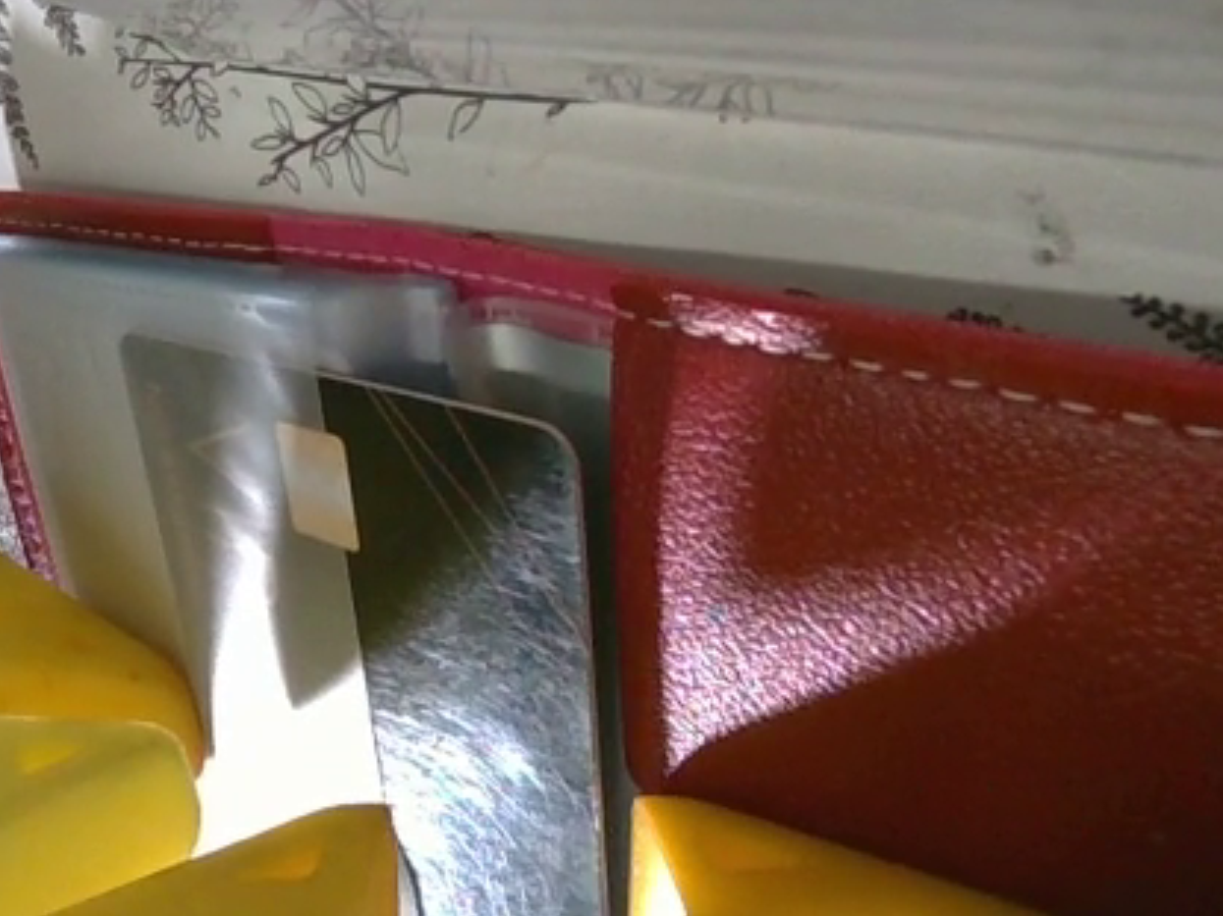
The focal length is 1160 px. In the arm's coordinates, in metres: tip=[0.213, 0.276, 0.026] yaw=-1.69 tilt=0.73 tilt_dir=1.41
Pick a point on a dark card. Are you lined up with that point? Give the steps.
Dark card: at (478, 652)
Where the gripper would land if lowered straight down: (572, 803)
Offset right in the picture ≈ -0.010 m
Offset up in the picture ≈ 0.011 m
Picture right, in the arm's axes = (cos(yaw), sin(yaw)) = (cos(-1.69), sin(-1.69)) = (-0.119, -0.993)
Picture up, in the arm's axes = (-sin(yaw), cos(yaw)) = (0.993, -0.119)
Move = offset right × picture right + offset up × picture up = -0.010 × (-0.119, -0.993) + 0.011 × (0.993, -0.119) = (0.012, 0.009) m
New position = tip + move = (0.213, 0.276) + (0.012, 0.009) = (0.225, 0.285) m
Length of the move = √(0.012² + 0.009²) = 0.015 m
Lined up (within 0.02 m)? 0.015 < 0.02, so yes
